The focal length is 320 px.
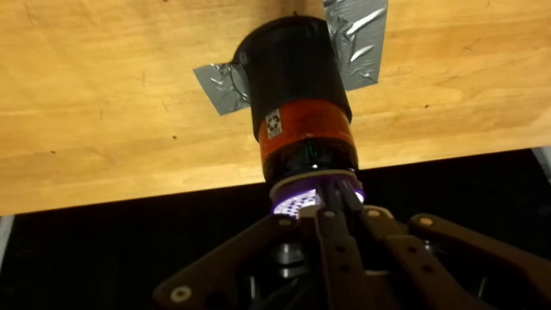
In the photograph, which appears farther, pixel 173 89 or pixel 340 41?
pixel 173 89

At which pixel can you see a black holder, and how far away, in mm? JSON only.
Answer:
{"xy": [293, 69], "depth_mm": 232}

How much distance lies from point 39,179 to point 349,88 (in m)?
0.390

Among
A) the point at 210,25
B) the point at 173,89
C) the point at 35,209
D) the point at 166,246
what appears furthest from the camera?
the point at 166,246

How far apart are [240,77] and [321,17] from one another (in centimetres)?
8.7

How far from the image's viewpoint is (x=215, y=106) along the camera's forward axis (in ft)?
1.047

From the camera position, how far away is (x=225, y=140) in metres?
0.380

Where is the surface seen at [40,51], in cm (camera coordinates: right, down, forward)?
(-17.8, -7.9, 23.9)

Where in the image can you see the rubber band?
(325,172)

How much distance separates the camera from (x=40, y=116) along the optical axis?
0.982ft

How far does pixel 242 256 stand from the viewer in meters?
0.099

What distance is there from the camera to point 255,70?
249 millimetres

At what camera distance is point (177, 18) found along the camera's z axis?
0.757ft

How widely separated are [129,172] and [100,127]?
0.102 m

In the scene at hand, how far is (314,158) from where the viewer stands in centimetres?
19.8

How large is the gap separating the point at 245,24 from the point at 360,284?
8.54 inches

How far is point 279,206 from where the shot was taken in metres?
0.195

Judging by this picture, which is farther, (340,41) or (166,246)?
(166,246)

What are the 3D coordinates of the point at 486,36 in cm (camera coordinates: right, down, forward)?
(19.4, -11.1, 29.3)
